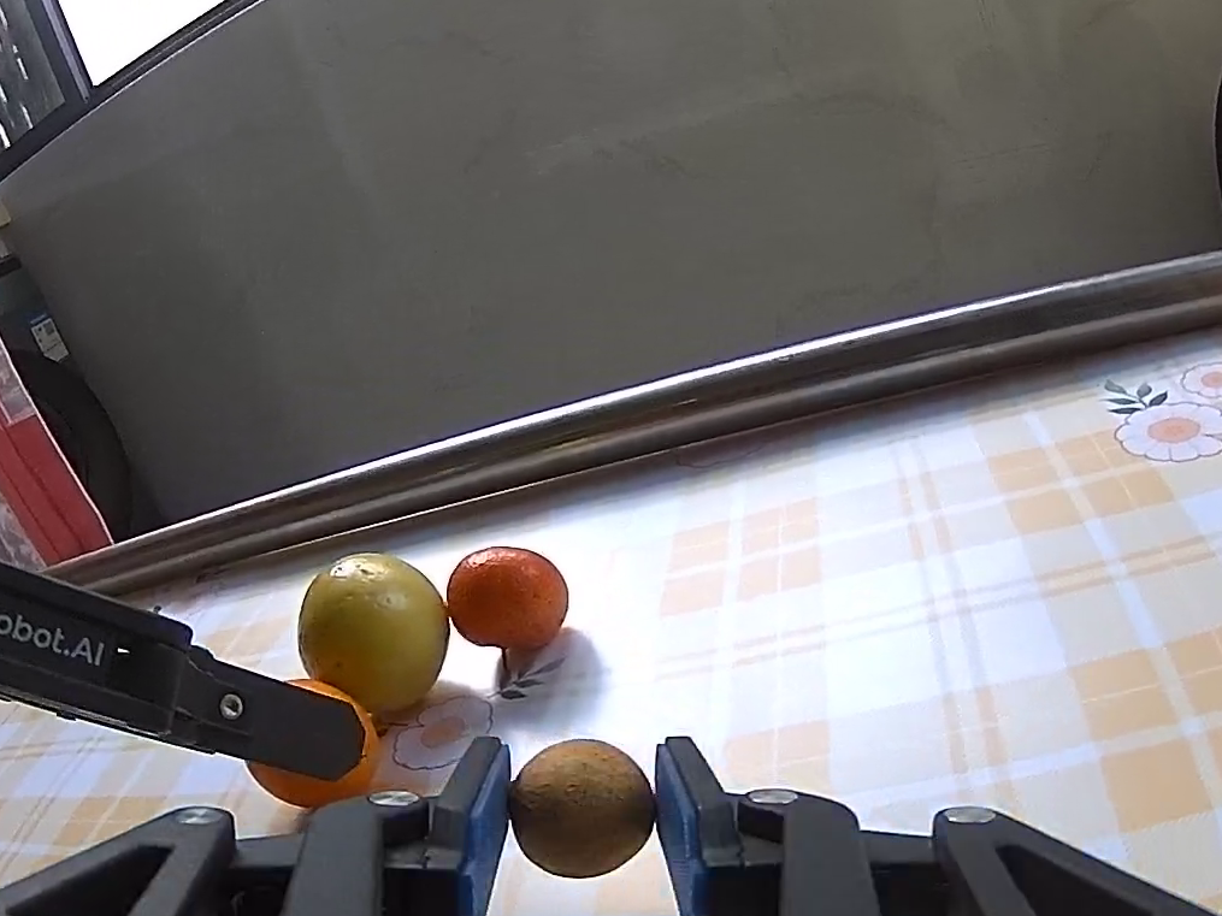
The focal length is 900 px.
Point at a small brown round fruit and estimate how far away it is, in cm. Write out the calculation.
Location: (583, 809)
Edges: (560, 743), (604, 875)
Span in the image = √((604 - 560)² + (875 - 743)²) = 139 px
Real span ≈ 2.2 cm
Depth = focal length × real span / span in the image = 900 × 2.2 / 139 = 14.2 cm
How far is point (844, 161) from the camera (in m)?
1.16
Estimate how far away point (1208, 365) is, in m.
0.25
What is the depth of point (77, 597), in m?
0.13
